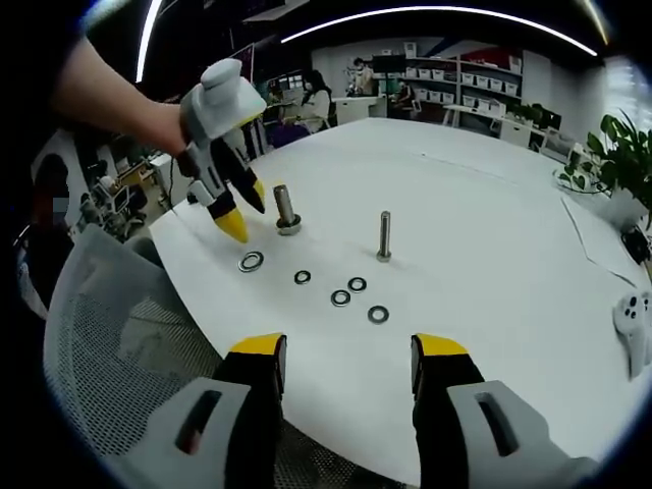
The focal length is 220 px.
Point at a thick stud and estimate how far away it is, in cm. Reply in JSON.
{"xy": [285, 212], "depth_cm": 27.9}
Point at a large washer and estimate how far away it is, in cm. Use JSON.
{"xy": [252, 262], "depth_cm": 26.0}
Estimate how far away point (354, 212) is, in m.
0.321
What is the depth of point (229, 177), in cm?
24.6
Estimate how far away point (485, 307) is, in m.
0.173
